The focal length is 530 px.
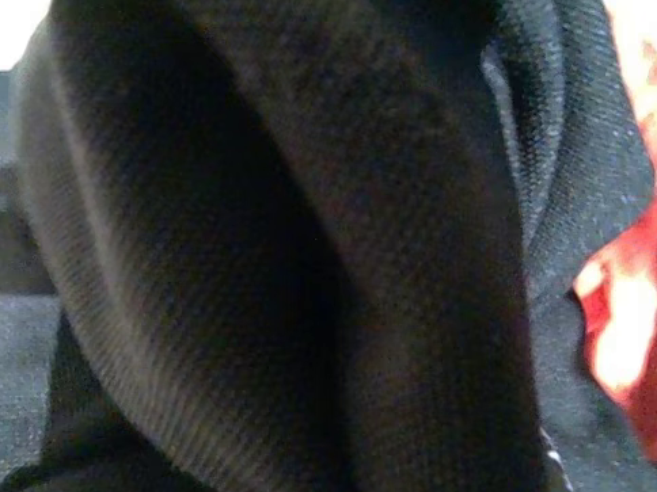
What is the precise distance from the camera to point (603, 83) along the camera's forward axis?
3.44 inches

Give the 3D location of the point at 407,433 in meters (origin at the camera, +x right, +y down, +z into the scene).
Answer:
(0.010, 0.023, 0.065)

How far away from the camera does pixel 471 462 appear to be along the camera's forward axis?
0.207ft

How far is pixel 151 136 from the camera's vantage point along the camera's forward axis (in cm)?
6.3

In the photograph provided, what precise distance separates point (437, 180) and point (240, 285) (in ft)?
0.087

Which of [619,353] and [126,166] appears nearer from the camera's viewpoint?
[126,166]

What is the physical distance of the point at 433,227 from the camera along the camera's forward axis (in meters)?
0.062

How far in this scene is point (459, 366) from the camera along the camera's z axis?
0.063 m

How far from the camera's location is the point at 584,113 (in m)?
0.088

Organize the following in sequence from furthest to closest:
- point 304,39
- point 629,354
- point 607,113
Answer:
point 629,354 → point 607,113 → point 304,39

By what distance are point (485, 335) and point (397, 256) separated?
0.57 inches

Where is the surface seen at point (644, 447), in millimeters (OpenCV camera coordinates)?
(94, 60, 158)

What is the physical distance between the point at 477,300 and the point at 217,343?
0.032 m

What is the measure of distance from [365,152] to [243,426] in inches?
1.45

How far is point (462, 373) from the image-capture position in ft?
0.208

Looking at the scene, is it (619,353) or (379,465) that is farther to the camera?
(619,353)

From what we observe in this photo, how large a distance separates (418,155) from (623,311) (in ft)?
0.431

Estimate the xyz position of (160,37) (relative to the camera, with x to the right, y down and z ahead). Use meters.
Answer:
(-0.020, -0.024, 0.062)

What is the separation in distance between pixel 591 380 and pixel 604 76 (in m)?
0.113

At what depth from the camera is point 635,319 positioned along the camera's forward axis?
161 millimetres

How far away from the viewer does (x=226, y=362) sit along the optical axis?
65 millimetres

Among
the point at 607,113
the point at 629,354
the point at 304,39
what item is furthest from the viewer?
the point at 629,354
